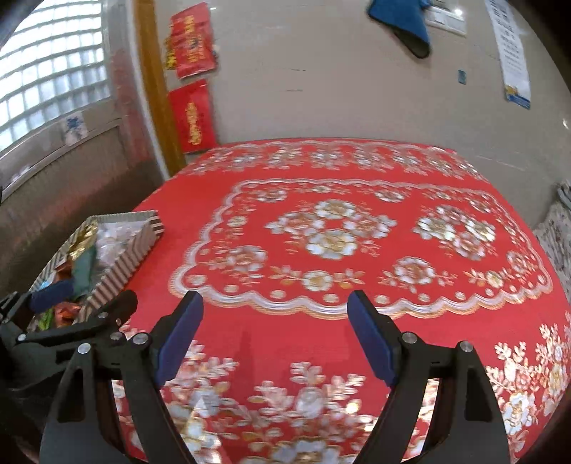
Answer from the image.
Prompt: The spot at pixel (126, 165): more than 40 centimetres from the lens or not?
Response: Yes

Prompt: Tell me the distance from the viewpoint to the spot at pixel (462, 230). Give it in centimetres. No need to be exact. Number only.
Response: 24

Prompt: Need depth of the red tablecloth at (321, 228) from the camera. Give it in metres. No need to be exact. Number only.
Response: 0.28

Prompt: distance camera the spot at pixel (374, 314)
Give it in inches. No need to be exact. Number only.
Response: 3

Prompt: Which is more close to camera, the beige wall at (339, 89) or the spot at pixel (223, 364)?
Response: spot at pixel (223, 364)

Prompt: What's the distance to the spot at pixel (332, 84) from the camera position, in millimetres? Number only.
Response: 523

